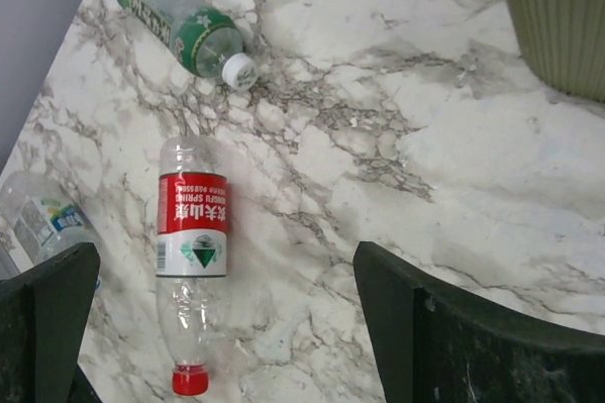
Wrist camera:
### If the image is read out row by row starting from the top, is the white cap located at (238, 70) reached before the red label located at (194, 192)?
yes

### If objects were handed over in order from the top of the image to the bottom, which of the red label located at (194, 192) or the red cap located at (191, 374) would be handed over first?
the red label

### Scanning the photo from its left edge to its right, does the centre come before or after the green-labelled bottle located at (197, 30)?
after

